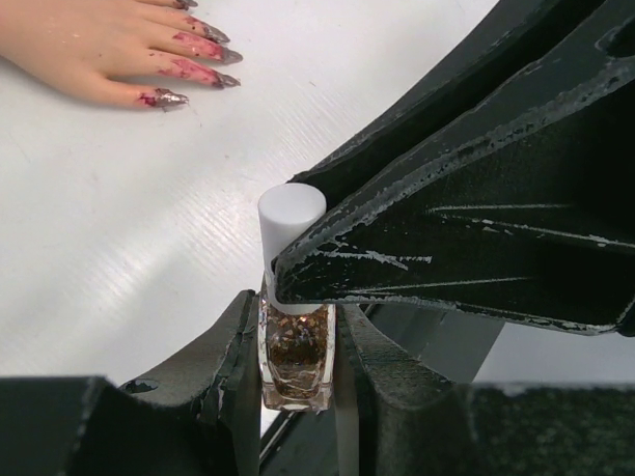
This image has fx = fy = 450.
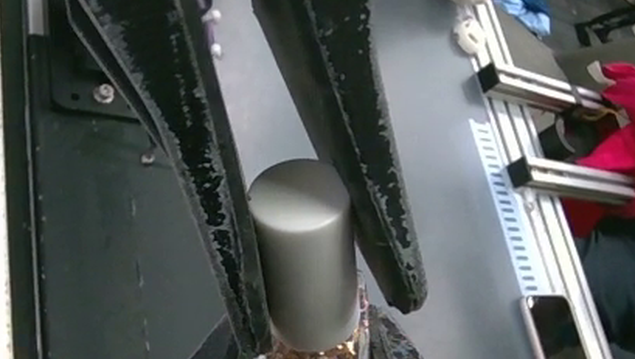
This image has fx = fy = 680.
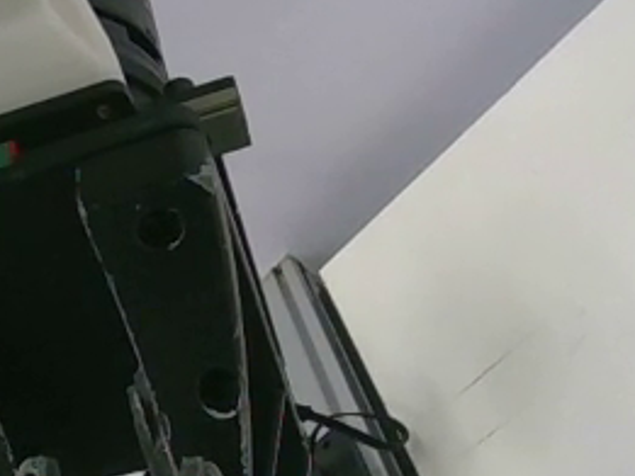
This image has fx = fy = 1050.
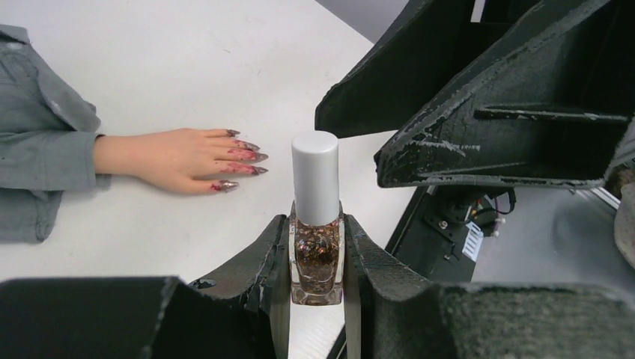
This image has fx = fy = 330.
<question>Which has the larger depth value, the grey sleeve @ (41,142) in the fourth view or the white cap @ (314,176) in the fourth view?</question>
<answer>the grey sleeve</answer>
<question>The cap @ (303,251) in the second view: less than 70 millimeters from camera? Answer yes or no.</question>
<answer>no</answer>
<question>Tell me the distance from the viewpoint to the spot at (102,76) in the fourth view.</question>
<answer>467 millimeters</answer>
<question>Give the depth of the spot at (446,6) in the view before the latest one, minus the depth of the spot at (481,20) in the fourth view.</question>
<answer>607 millimeters</answer>
